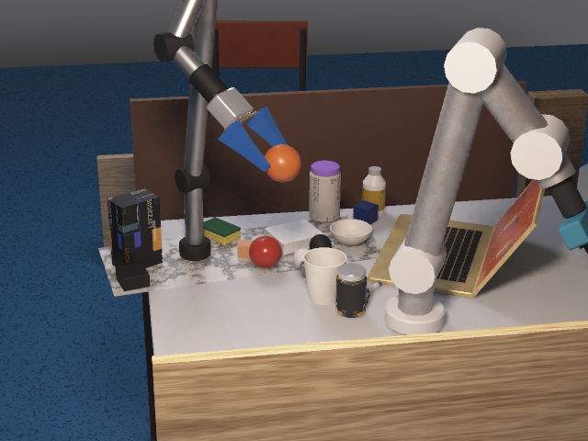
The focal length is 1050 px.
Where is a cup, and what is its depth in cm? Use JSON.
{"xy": [322, 274], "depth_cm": 216.3}
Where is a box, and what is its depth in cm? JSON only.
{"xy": [293, 235], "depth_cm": 243.8}
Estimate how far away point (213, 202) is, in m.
2.963
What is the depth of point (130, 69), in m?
6.700
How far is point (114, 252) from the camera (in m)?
2.335
